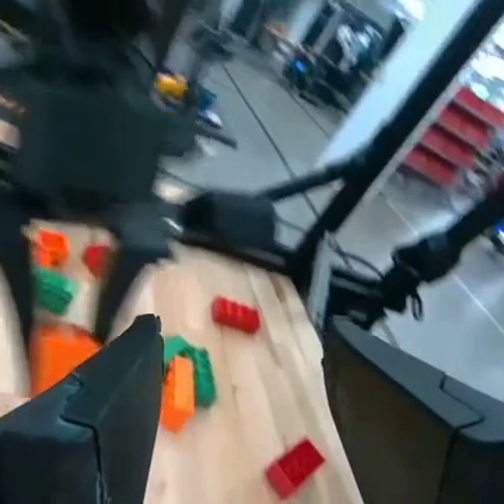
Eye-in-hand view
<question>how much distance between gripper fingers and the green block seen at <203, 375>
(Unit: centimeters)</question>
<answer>38.0</answer>
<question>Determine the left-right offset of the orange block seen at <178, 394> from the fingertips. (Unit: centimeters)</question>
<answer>left by 3.4</answer>
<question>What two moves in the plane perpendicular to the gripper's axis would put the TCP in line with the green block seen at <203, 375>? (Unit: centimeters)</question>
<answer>left by 1.0, down by 22.4</answer>
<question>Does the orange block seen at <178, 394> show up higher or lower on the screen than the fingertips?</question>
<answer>lower</answer>
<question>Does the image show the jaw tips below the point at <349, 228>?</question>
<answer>yes</answer>
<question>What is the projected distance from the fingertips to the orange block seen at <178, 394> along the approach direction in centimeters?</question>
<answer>26.1</answer>
